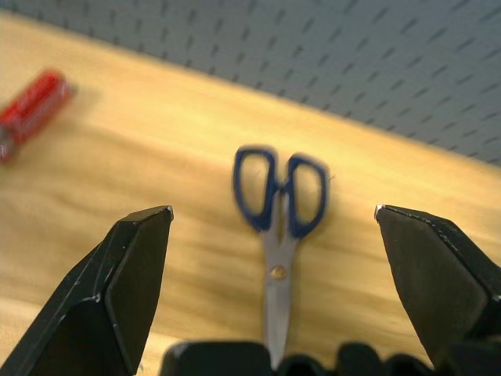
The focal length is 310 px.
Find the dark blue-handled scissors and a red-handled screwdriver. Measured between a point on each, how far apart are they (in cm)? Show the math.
Dark blue-handled scissors: at (279, 250), depth ≈ 20.0 cm
Red-handled screwdriver: at (44, 95), depth ≈ 21.6 cm
Difference across the image ≈ 19.6 cm
Depth difference = 21.6 - 20.0 = 1.6 cm
Straight-line distance = √(difference across the image² + depth difference²) = √(19.6² + 1.6²) = 19.7 cm
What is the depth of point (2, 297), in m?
0.155
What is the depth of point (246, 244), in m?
0.205
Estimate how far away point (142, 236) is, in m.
0.078
